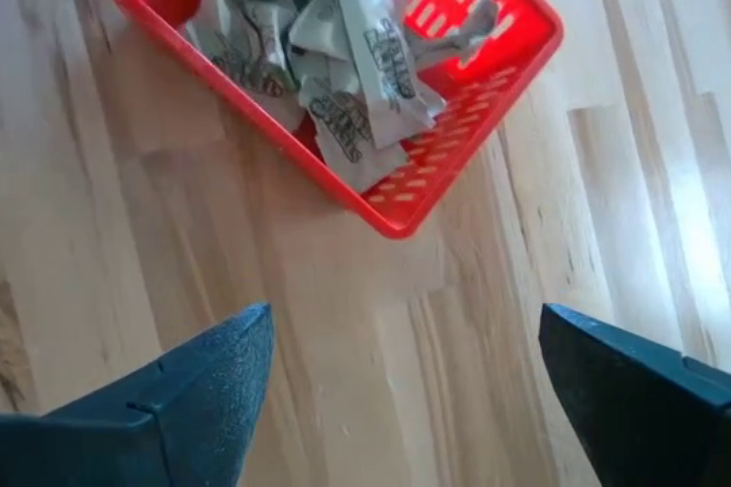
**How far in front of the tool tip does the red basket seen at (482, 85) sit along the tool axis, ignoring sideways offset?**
10.5 centimeters.

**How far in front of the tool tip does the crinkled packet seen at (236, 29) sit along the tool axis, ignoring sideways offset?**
9.7 centimeters.

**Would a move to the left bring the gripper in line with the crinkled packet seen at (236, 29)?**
Yes.

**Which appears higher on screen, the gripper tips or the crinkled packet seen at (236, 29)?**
The crinkled packet seen at (236, 29).

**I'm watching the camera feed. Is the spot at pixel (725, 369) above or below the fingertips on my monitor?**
Below.

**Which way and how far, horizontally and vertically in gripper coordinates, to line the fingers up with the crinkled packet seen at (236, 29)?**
6.4 centimeters to the left / 7.6 centimeters up.

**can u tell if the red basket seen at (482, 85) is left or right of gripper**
Right.

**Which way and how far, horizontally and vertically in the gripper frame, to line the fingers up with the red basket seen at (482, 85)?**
3.7 centimeters to the right / 5.4 centimeters up.

